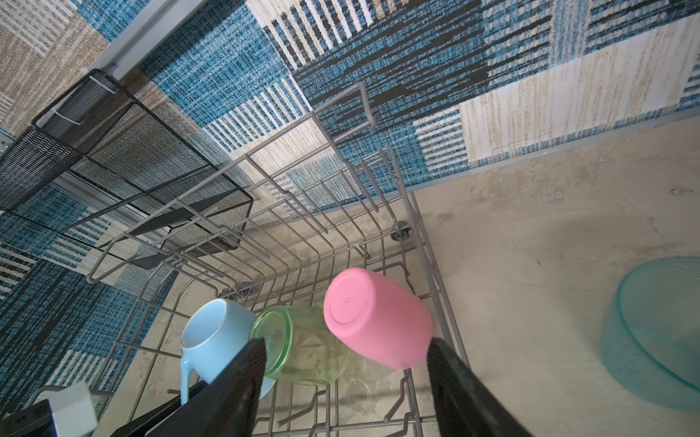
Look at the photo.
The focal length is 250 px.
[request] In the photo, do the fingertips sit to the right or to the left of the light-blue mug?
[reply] right
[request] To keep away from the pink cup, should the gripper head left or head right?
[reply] left
